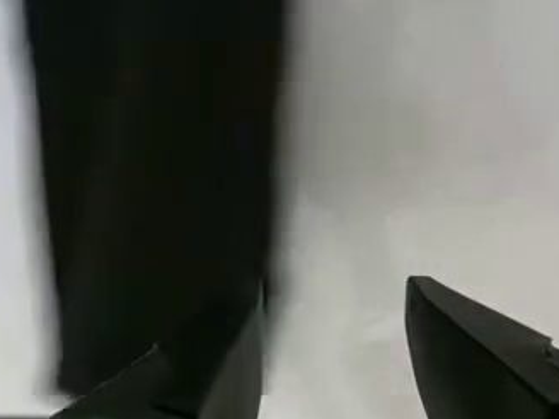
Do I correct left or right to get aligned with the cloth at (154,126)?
left

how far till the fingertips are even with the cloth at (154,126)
9.7 centimetres

